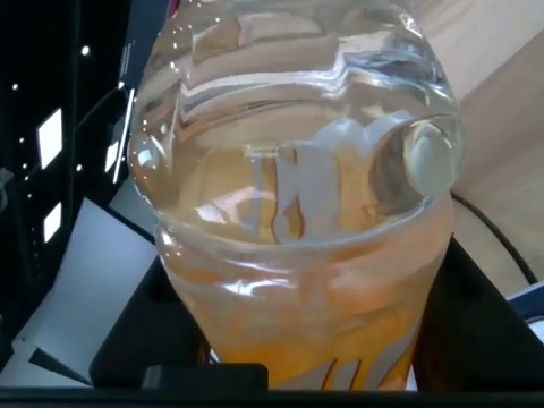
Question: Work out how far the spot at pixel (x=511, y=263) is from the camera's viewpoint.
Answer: 27.9 cm

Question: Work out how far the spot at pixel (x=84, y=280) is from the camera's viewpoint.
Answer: 74.5 cm

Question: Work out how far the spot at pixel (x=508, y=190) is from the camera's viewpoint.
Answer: 31.7 cm

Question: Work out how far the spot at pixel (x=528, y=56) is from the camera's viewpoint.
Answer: 36.9 cm

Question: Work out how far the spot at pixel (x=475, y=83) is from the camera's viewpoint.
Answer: 40.6 cm

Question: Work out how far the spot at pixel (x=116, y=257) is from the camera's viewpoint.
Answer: 73.1 cm

